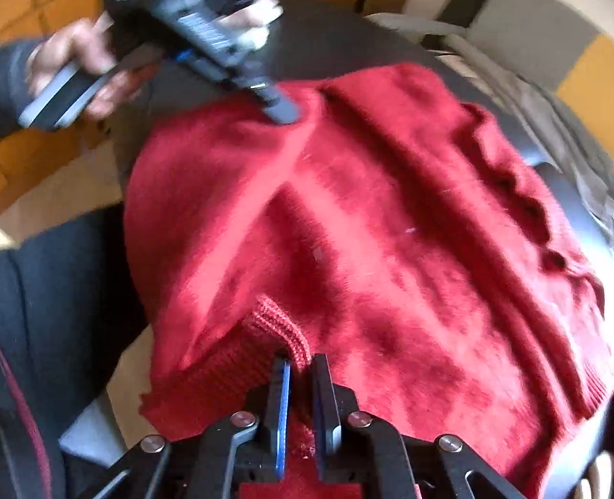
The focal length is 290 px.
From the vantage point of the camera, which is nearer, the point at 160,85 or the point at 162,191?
the point at 162,191

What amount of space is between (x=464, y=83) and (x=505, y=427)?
1.700 ft

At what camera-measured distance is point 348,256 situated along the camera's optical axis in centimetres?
17.7

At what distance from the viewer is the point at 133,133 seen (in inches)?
10.20

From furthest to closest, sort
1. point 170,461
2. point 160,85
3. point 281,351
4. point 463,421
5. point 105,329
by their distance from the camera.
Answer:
point 160,85 > point 105,329 > point 463,421 > point 281,351 > point 170,461

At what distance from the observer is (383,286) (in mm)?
176

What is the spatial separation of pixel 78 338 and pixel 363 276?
251mm

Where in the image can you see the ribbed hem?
(270, 330)

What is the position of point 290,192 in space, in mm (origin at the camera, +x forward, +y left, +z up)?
(197, 11, 39)

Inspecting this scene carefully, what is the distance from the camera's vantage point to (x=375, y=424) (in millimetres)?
67

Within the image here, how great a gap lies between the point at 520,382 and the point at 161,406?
0.24 meters

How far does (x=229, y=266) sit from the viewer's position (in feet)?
0.57

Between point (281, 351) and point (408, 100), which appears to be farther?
point (408, 100)

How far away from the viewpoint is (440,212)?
21.2 centimetres

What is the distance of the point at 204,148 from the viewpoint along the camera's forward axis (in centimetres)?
20.3

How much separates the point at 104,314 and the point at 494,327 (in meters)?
0.34

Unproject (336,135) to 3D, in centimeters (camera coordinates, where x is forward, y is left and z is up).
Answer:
(25.0, -2.7, 10.3)

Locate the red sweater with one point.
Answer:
[394,235]

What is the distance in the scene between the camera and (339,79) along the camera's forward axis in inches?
10.85
